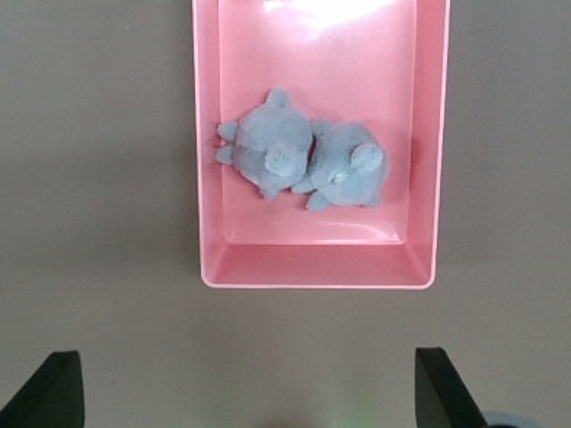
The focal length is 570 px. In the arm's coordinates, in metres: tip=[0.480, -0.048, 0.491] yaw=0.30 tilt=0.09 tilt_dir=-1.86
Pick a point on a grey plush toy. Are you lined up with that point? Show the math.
Grey plush toy: pixel (300, 157)
Spot straight below the gripper: (291, 133)
Offset right in the picture ≈ 0.009 m
Offset up in the picture ≈ -0.026 m
Picture right, in the arm's axes = (cos(yaw), sin(yaw)) = (cos(0.30), sin(0.30)) = (0.955, 0.296)
Picture up, in the arm's axes = (-sin(yaw), cos(yaw)) = (-0.296, 0.955)
Move = offset right * picture right + offset up * picture up = 0.009 * (0.955, 0.296) + (-0.026) * (-0.296, 0.955) = (0.016, -0.022) m
New position = tip + move = (0.480, -0.048) + (0.016, -0.022) = (0.496, -0.070) m
Length of the move = sqrt(0.016^2 + (-0.022)^2) = 0.027 m
Lined up (within 0.02 m)? 0.027 >= 0.02, so no
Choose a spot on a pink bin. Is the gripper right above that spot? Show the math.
Pink bin: pixel (434, 121)
Spot straight below the gripper: (291, 133)
Offset right in the picture ≈ 0.144 m
Offset up in the picture ≈ 0.013 m
Picture right, in the arm's axes = (cos(yaw), sin(yaw)) = (cos(0.30), sin(0.30)) = (0.955, 0.296)
Picture up, in the arm's axes = (-sin(yaw), cos(yaw)) = (-0.296, 0.955)
Move = offset right * picture right + offset up * picture up = 0.144 * (0.955, 0.296) + 0.013 * (-0.296, 0.955) = (0.134, 0.055) m
New position = tip + move = (0.480, -0.048) + (0.134, 0.055) = (0.614, 0.007) m
Length of the move = sqrt(0.134^2 + 0.055^2) = 0.145 m
Lined up (within 0.02 m)? 0.145 >= 0.02, so no
